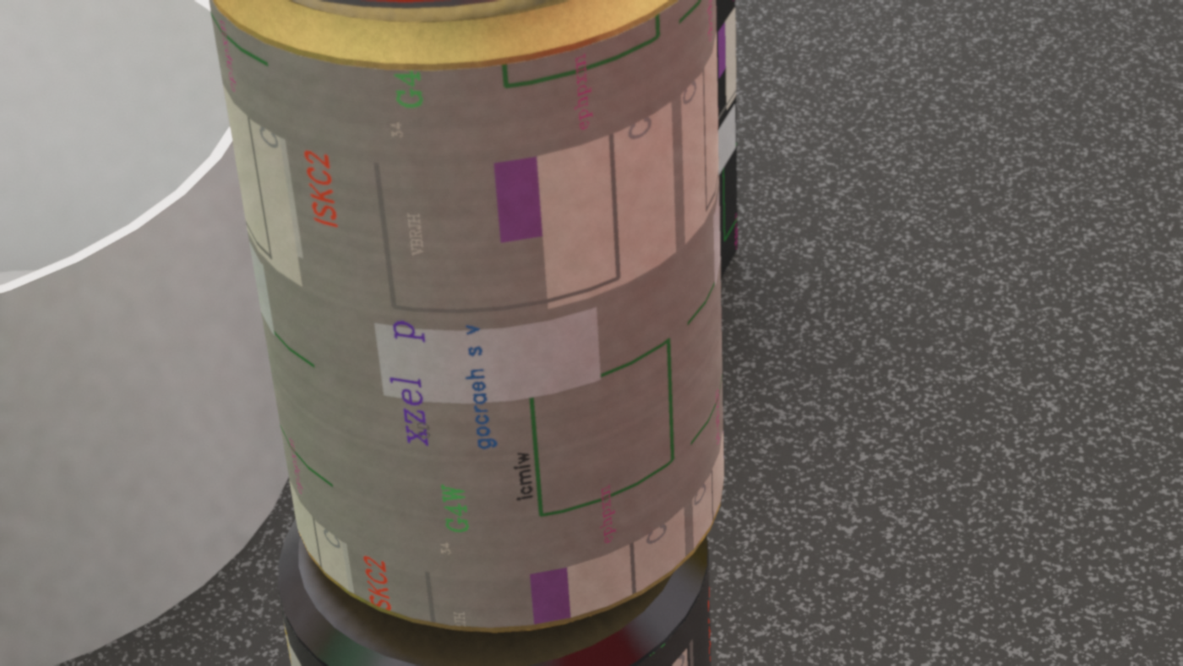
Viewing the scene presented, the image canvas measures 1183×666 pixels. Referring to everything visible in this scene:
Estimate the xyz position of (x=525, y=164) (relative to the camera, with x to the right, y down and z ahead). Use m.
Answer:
(-0.009, -0.023, 0.294)

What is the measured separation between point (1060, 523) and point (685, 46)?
315 mm

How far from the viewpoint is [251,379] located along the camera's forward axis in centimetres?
57.4

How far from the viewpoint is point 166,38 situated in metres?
0.629

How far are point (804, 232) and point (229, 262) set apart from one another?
0.224 metres

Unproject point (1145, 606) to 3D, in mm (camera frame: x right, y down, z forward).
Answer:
(142, 70, 554)

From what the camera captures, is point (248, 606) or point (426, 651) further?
point (248, 606)

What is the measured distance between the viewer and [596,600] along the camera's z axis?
34.3 cm

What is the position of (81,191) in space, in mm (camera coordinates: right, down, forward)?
(-161, -45, 681)

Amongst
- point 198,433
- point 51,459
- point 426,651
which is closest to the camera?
point 426,651

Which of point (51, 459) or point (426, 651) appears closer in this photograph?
point (426, 651)

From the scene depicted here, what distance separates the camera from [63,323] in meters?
0.505

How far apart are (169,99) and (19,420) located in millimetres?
160

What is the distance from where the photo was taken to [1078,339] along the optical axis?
649 mm

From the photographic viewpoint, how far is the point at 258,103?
30.1 cm

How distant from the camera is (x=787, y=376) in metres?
0.641

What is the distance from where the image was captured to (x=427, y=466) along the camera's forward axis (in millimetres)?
324

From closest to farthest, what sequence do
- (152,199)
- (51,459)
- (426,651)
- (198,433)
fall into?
(426,651)
(51,459)
(198,433)
(152,199)

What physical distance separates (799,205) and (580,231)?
42.2 cm

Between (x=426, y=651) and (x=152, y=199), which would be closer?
(x=426, y=651)

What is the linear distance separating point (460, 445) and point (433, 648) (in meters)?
0.043

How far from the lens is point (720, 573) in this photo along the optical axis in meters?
0.572

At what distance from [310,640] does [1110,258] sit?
0.399 meters
